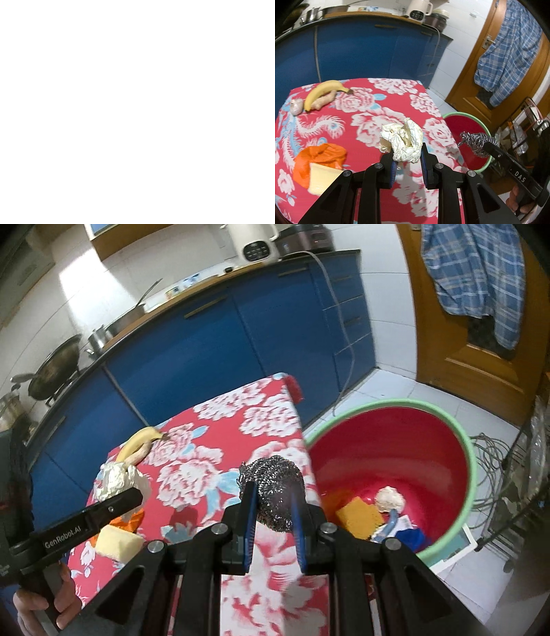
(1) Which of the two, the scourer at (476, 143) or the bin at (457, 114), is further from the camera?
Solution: The bin
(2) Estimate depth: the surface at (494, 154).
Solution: 12.9 centimeters
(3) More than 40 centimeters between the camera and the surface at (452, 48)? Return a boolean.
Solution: True
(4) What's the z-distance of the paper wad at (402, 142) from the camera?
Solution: 10.3 centimeters
